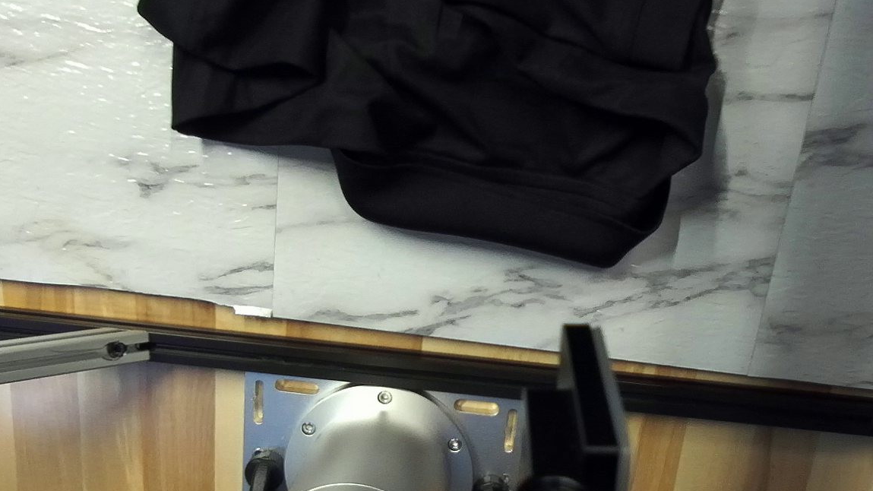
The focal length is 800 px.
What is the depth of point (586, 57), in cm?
43.9
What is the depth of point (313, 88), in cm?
44.0
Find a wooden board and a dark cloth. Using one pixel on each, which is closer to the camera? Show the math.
Wooden board: pixel (9, 451), depth ~ 54.9 cm
Dark cloth: pixel (470, 52), depth ~ 44.0 cm
Comparison: 44.0 < 54.9
Closer to the camera: dark cloth
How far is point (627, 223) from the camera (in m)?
0.448
